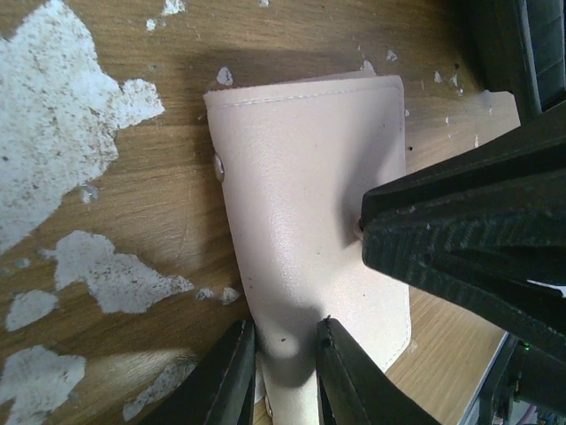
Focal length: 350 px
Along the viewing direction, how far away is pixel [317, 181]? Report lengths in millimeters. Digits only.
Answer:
88
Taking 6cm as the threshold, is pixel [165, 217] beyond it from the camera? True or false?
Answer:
true
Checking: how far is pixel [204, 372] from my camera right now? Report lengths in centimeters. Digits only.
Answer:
6.3
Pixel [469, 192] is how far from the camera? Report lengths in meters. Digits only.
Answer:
0.083
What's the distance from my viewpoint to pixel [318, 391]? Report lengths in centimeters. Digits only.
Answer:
9.1
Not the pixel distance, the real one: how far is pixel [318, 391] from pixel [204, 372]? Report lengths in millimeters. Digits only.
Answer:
40
